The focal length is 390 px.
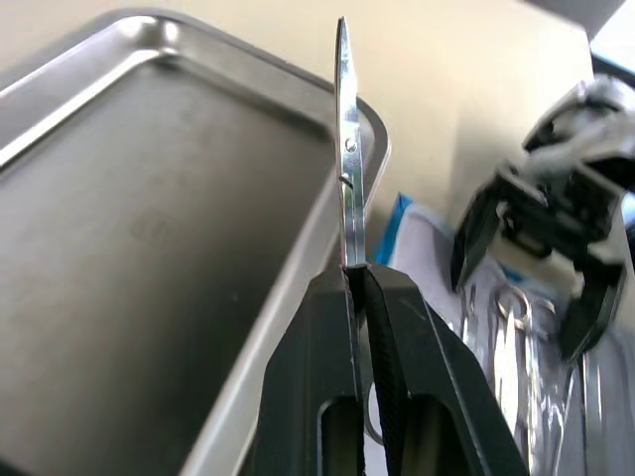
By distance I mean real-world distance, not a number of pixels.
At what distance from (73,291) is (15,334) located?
0.091ft

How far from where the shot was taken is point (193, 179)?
0.23 m

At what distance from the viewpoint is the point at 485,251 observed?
0.744 ft

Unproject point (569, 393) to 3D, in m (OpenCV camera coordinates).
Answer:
(0.137, 0.085, 0.209)

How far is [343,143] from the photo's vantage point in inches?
4.25

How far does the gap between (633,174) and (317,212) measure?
178 mm

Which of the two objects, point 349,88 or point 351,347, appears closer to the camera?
point 351,347

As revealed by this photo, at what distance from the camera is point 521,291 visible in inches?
9.48

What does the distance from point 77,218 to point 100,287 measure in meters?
0.05

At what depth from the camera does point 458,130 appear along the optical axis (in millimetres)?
328

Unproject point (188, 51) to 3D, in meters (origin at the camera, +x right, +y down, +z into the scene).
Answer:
(-0.096, -0.138, 0.286)

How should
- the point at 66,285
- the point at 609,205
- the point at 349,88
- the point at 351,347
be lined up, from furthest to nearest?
1. the point at 609,205
2. the point at 66,285
3. the point at 349,88
4. the point at 351,347

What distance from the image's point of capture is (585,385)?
0.21m

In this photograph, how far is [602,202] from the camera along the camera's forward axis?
22.8 cm

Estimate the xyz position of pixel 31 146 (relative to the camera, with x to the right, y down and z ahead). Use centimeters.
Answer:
(-16.2, -5.1, 21.7)

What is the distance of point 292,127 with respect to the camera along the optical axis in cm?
27.9

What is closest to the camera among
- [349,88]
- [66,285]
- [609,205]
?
[349,88]

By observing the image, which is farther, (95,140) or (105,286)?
(95,140)

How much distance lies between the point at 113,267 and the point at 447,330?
17.6 cm

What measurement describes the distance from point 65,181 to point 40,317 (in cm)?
8.2

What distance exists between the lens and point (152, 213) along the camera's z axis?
0.21 meters

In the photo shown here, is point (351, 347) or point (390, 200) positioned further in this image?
point (390, 200)

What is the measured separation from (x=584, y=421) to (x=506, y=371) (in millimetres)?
48
